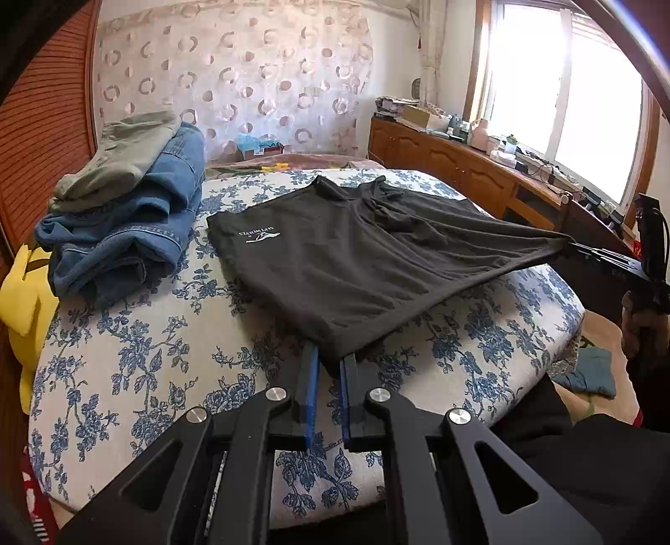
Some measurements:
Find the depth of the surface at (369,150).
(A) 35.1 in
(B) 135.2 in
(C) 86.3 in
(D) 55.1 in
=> C
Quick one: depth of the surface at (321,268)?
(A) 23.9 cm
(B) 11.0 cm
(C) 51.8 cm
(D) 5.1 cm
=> A
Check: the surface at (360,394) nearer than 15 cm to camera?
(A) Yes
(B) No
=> A
